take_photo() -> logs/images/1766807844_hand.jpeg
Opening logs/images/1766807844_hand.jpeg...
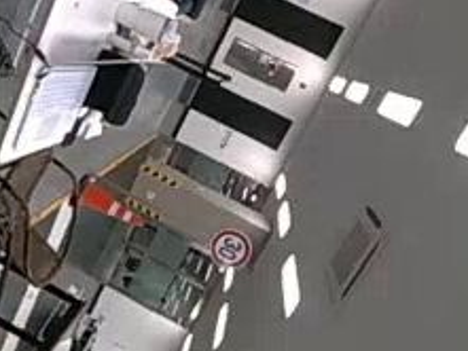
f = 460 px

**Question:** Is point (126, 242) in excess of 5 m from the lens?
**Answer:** yes

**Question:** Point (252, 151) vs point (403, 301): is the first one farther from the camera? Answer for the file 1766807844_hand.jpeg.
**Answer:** yes

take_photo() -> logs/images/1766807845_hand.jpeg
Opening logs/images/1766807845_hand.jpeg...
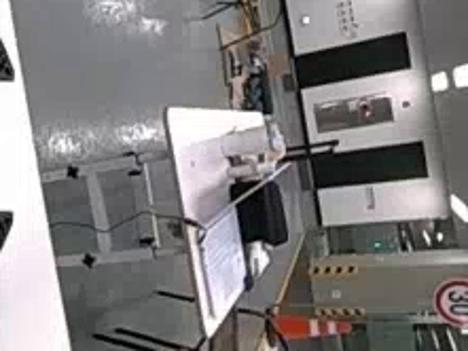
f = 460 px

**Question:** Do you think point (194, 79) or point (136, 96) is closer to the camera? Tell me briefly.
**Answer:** Should be point (136, 96).

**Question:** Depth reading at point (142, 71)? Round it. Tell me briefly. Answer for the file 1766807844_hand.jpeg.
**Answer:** Around 1.5 m.

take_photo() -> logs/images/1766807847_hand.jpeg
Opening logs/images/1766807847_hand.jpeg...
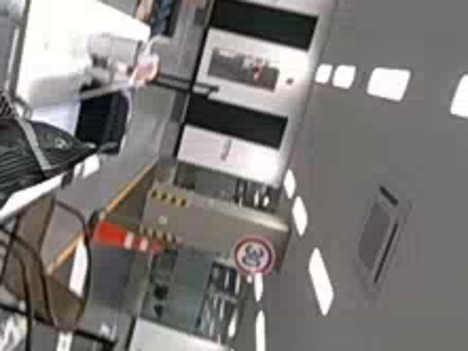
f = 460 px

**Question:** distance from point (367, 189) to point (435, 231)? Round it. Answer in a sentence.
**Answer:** The distance is about 1.7 m.

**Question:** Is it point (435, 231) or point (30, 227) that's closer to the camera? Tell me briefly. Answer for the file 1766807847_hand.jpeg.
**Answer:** Point (30, 227), it seems.

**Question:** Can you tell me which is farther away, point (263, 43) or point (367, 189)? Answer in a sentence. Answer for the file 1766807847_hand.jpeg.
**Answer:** Point (263, 43) is deeper.

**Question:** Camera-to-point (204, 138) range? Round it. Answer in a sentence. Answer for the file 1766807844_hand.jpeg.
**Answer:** I'd estimate 9.6 m.

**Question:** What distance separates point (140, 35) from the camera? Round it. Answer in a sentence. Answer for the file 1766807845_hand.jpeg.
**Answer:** It's roughly 2.8 m from the lens.

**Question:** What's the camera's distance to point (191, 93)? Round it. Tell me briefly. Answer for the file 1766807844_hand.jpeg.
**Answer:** Estimated at 9.4 m.

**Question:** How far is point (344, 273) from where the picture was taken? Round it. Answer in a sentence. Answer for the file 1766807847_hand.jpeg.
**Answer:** Point (344, 273) sits about 5.0 m away.

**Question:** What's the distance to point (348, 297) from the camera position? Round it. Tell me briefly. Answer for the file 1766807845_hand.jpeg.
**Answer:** 8.0 m or so.

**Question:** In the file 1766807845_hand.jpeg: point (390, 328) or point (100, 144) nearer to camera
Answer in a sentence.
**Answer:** Point (100, 144) is the nearer one.

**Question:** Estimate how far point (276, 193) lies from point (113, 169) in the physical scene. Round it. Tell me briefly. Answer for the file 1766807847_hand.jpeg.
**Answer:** About 5.0 m apart.

